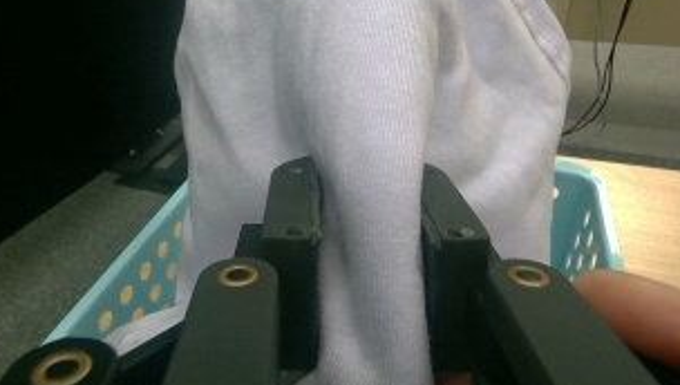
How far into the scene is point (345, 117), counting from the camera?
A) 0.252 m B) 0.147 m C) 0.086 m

C)

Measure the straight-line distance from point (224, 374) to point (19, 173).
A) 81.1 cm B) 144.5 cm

B)

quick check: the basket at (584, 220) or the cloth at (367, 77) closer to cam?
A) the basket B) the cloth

B)

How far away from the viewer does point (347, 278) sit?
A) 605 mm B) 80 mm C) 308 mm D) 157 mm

B)

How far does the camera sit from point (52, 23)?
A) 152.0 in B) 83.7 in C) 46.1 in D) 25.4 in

C)

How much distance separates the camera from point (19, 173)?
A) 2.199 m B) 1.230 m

B)

